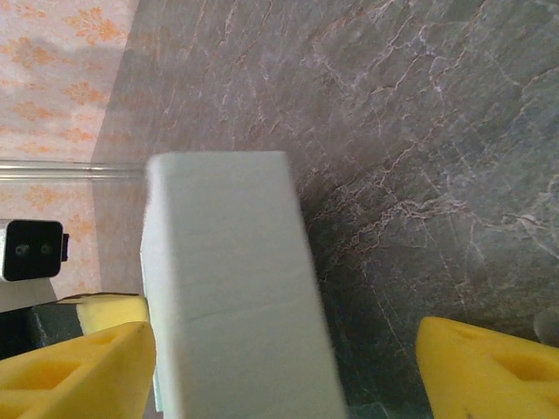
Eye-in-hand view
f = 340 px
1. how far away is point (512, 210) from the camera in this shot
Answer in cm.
8.2 centimetres
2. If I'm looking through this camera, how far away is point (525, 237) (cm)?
8.0 centimetres
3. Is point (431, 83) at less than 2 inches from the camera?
nope
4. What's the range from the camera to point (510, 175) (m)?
0.082 metres
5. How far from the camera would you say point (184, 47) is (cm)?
25.1 centimetres
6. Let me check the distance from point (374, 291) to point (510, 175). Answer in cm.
5.7 centimetres
